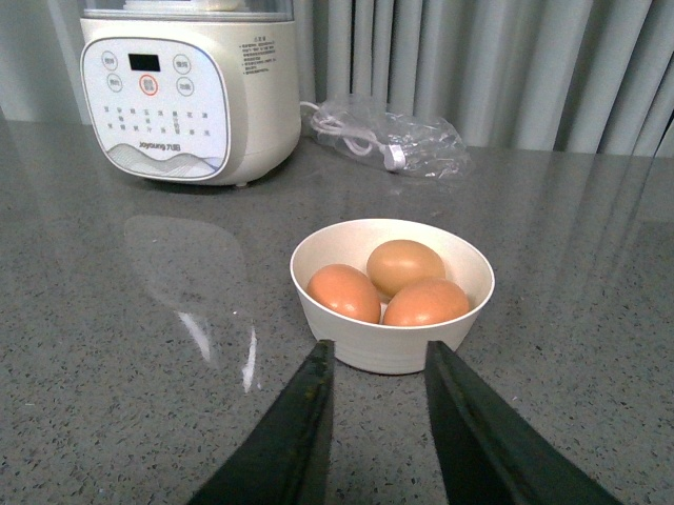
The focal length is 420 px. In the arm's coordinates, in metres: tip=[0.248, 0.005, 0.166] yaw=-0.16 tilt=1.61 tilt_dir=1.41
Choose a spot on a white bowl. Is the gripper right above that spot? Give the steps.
White bowl: at (358, 347)
Where the gripper would land: below the picture
Gap right in the picture: about 0.003 m
Gap up in the picture: about 0.097 m
Picture right, in the arm's axes = (cos(yaw), sin(yaw)) = (cos(-0.16), sin(-0.16)) = (0.987, -0.159)
Picture up, in the arm's axes = (-sin(yaw), cos(yaw)) = (0.159, 0.987)
Move = gap right * picture right + gap up * picture up = 0.003 * (0.987, -0.159) + 0.097 * (0.159, 0.987) = (0.018, 0.095) m
New position = tip + move = (0.248, 0.005) + (0.018, 0.095) = (0.266, 0.100) m
Length of the move = sqrt(0.018^2 + 0.095^2) = 0.097 m
Lined up (within 0.02 m)? 0.097 >= 0.02, so no
